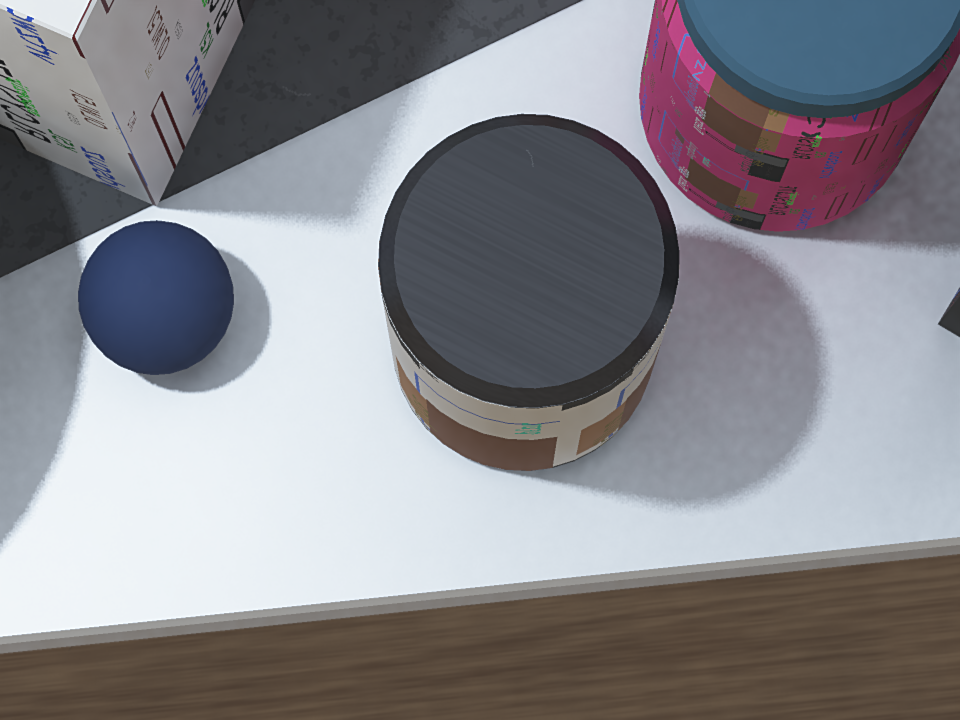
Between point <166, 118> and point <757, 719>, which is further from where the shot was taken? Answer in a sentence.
Point <757, 719> is more distant.

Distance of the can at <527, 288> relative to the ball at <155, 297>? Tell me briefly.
Best guess: 0.120 m.

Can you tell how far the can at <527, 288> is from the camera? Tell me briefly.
0.661 m or so.

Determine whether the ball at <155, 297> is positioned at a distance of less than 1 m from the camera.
Yes.

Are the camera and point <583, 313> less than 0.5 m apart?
No.

